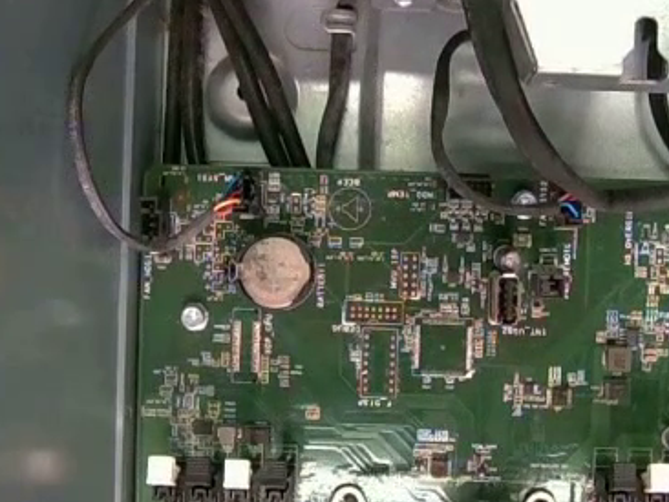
Find the depth of the spot at [585, 415]. Use cm. 20.3
Quick one: the spot at [4, 92] or the spot at [510, 333], which is farther out from the camera? spot at [510, 333]
Estimate the true distance between the spot at [121, 320] and the spot at [510, 333]. Use cm. 11.1
Give me the range from the camera to the spot at [121, 320]. Use cm. 21.1
need distance the spot at [216, 389] to the spot at [585, 415]
Use cm. 10.8
